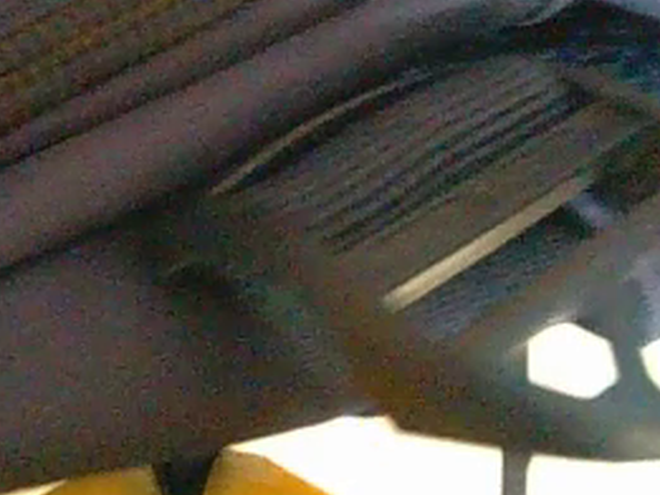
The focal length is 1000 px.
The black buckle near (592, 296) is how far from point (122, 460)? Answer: approx 1.3 inches
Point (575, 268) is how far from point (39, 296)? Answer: approx 1.4 inches
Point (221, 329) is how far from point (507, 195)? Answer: approx 0.9 inches
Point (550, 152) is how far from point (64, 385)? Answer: approx 1.5 inches
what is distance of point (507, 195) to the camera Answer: I'd say 2.7 inches.
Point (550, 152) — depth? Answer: 2.7 inches, roughly.
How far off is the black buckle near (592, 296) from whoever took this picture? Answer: 2.6 inches.
